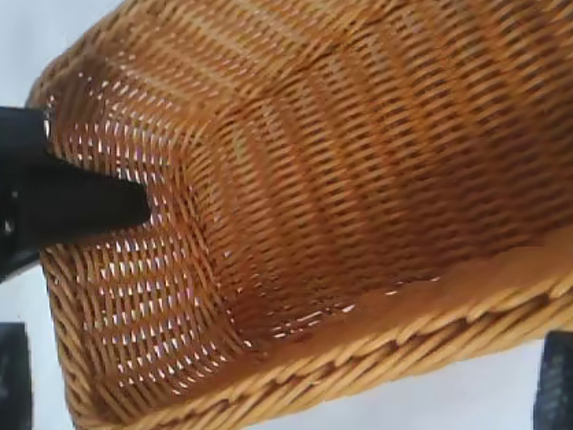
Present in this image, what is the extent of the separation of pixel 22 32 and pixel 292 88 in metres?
0.27

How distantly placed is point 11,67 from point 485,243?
390 millimetres

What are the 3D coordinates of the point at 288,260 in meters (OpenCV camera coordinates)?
(0.001, 0.023, 0.346)

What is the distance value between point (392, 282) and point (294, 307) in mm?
55

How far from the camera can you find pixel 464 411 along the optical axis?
0.29m

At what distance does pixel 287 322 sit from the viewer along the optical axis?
0.34m

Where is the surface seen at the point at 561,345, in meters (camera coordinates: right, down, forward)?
(0.044, 0.021, 0.115)

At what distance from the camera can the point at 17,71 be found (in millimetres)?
518

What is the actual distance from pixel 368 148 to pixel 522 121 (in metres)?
0.07

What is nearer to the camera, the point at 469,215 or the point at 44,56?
the point at 469,215

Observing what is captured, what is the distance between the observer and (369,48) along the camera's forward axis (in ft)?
1.06

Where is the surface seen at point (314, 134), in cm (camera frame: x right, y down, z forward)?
(1.4, -3.9, 34.1)

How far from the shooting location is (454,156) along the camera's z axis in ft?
0.97

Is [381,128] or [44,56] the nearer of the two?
[381,128]

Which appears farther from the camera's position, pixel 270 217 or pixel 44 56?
pixel 44 56

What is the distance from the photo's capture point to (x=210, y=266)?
0.36 m

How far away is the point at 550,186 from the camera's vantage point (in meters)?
0.27

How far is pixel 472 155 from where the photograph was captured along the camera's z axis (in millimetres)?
290

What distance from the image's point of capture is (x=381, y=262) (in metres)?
0.31

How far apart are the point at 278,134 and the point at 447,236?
10.5 centimetres

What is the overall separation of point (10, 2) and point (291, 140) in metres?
0.30
